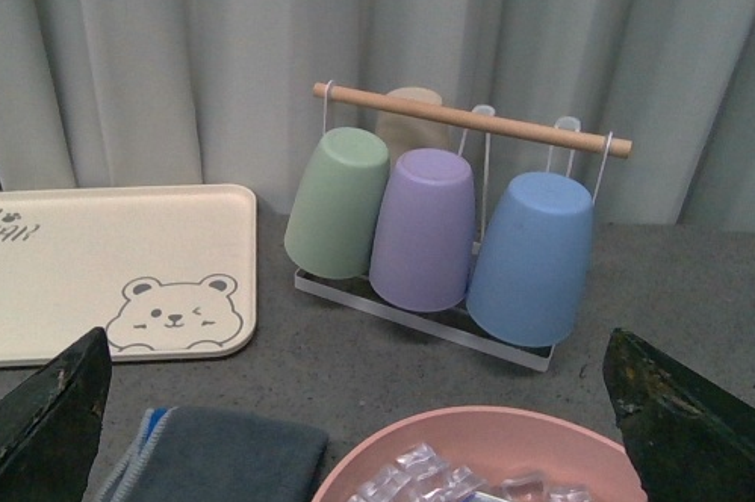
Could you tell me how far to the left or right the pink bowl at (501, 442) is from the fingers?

4.0 in right

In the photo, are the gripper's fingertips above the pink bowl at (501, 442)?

yes

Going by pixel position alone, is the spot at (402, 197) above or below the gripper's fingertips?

above

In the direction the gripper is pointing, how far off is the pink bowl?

5.4 in

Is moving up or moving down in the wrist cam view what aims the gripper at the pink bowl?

down

